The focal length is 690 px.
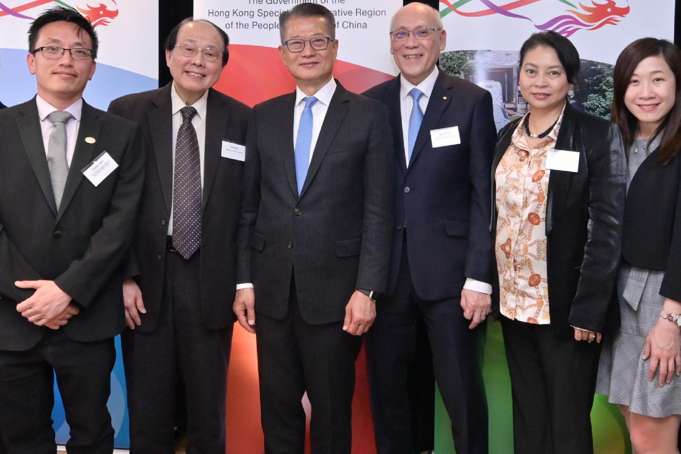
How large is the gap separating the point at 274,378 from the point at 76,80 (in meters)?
1.27

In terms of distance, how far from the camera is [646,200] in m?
2.12

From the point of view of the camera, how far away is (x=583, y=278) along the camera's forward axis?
7.08 feet

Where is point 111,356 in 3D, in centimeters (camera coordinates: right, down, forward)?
(-79, 44, 244)

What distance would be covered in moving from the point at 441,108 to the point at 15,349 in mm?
1660

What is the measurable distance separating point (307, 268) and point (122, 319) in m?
0.66

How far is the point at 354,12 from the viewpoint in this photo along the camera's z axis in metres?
3.29

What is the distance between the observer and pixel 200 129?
8.42 feet

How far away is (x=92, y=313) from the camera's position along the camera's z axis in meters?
2.32

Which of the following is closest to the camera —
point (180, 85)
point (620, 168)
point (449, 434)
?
point (620, 168)

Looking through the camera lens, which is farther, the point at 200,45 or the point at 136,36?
the point at 136,36

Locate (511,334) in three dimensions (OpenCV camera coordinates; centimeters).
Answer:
(60, 37, 244)

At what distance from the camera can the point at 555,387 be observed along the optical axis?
2345 millimetres

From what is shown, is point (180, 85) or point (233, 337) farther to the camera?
point (233, 337)

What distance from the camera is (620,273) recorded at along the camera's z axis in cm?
225

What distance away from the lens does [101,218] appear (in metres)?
2.32

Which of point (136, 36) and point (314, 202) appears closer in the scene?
point (314, 202)

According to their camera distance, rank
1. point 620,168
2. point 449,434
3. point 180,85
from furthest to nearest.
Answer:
point 449,434, point 180,85, point 620,168

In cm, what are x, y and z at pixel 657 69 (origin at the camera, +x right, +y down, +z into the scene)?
(97, -48, 207)

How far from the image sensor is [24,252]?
2230 mm

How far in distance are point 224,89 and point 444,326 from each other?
163 cm

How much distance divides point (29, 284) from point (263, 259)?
30.5 inches

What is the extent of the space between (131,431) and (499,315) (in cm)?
142
